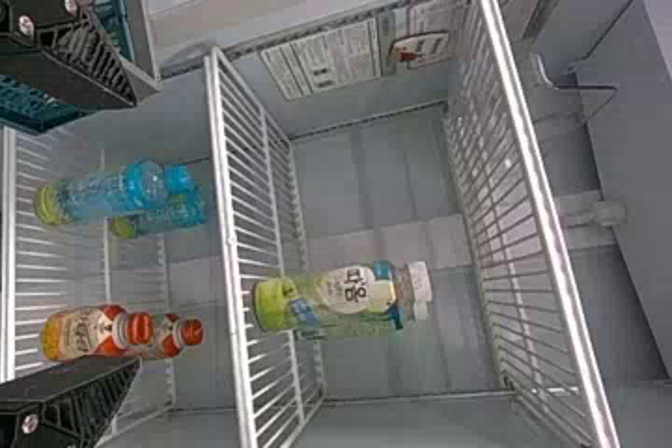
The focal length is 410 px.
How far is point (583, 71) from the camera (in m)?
0.596
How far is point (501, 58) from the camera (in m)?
0.356
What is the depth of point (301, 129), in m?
0.715
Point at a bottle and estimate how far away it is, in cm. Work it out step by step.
Pixel: (88, 331)
Edge pixels: (42, 337), (152, 326)
Apparent size = sqrt((152 - 42)^2 + (337 - 326)^2) = 111 px
Physical size ≈ 13.1 cm
Distance from the camera = focal length * physical size / apparent size = 410 * 13.1 / 111 = 48.4 cm
